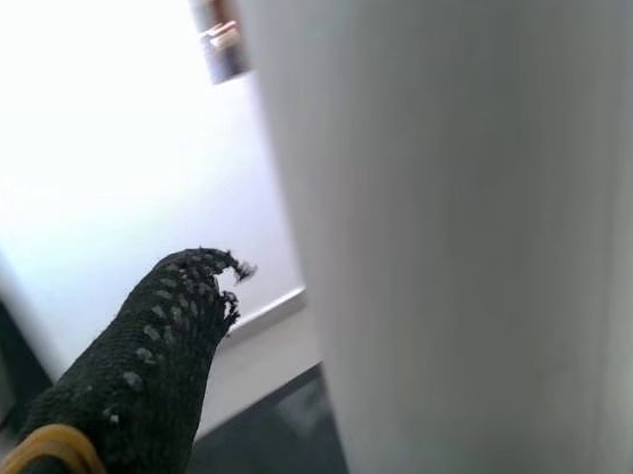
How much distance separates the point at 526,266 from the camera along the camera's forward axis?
0.142ft

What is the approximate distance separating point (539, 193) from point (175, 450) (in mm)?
55

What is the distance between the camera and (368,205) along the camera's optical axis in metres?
0.046

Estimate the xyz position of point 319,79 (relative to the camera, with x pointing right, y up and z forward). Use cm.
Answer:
(0.0, 1.5, 4.4)

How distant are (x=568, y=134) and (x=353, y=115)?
0.019 m

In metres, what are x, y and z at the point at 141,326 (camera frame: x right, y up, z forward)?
(-0.025, -0.013, 0.067)

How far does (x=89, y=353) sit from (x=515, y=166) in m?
0.058

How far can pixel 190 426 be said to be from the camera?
6.6cm

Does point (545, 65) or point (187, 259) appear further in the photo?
point (187, 259)

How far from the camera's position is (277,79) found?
1.92 inches

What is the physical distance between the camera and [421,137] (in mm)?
40

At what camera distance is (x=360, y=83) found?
41 mm

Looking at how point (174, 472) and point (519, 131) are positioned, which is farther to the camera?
point (174, 472)

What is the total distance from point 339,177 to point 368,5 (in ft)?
0.052

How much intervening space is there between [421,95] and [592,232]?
0.021m

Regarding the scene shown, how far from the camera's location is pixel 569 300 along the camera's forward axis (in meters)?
0.045

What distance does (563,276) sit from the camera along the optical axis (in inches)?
1.74

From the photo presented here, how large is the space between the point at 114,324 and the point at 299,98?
0.044 metres

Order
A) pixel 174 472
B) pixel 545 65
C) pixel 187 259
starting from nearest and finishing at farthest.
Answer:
pixel 545 65 < pixel 174 472 < pixel 187 259

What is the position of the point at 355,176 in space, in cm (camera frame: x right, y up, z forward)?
(0.4, 0.6, 4.5)

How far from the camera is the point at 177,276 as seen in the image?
78 mm

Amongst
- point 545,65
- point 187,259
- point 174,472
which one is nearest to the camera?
point 545,65
